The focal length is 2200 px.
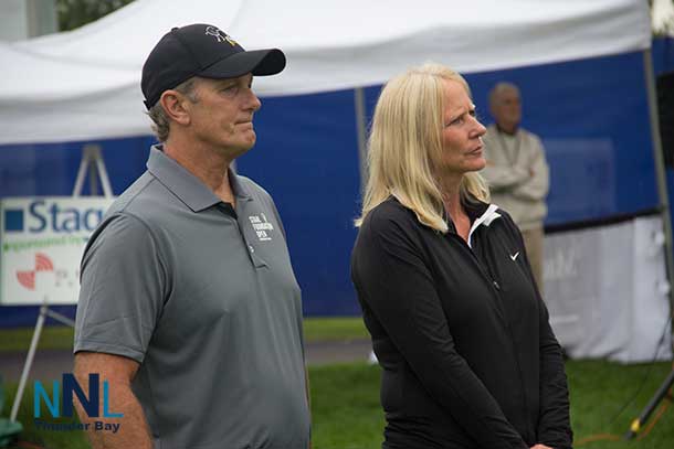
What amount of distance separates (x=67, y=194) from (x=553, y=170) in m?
4.22

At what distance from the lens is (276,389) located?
4746mm

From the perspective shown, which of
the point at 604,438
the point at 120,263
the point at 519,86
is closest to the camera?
the point at 120,263

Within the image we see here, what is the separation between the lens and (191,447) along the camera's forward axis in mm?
4574

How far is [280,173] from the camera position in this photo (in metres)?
20.7

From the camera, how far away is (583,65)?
1881 centimetres

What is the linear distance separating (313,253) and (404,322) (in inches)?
625

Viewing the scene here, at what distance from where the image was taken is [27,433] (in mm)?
12734

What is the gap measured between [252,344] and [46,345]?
596 inches

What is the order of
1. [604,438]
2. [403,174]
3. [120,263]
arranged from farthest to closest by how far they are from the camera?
[604,438] → [403,174] → [120,263]

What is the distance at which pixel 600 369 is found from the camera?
1650 cm

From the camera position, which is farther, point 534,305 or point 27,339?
point 27,339

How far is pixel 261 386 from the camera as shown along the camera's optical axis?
15.4 feet

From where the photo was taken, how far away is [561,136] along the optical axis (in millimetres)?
18922

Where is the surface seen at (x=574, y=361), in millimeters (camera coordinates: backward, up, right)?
(-17312, -1076, 1862)

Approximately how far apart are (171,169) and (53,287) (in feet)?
28.5

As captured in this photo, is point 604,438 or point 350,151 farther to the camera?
point 350,151

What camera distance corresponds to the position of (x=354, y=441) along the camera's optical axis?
470 inches

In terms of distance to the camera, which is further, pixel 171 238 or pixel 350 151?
pixel 350 151

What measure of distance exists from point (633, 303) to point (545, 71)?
2.68 m

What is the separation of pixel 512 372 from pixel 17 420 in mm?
8237

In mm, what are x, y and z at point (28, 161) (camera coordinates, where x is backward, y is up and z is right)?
(-18969, 542, -2658)

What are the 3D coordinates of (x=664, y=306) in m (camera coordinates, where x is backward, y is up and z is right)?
(-16.91, -0.63, 2.51)
